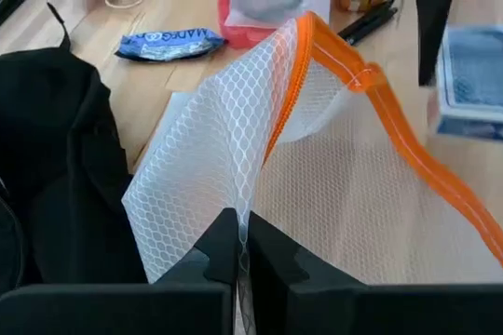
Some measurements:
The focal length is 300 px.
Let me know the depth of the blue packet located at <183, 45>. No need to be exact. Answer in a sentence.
From the viewpoint of this photo, the blue packet located at <183, 45> is 35 cm away.

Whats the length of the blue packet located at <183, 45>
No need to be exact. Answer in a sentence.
In real life, the blue packet located at <183, 45> is about 13 cm long.

